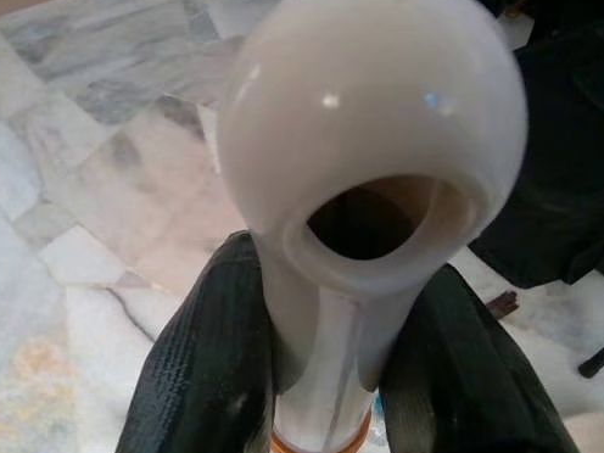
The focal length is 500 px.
From where the picture was taken, the point at column 407, row 242 is about 6.2 cm away.
In camera coordinates, the point at column 12, row 372 has a depth of 83.7 cm.
The distance from the camera to the point at column 104, row 132 is 116.7 cm.
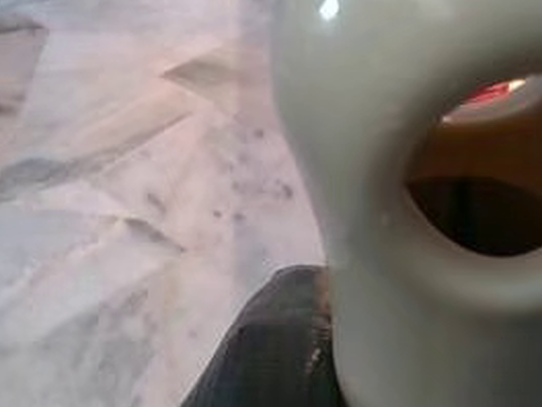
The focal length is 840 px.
From where the picture was taken, the point at column 3, row 364 is about 109.6 cm away.
In camera coordinates, the point at column 177, row 179 has a depth of 138.2 cm.
The distance from the camera to the point at column 419, row 379 is 6.1 cm.
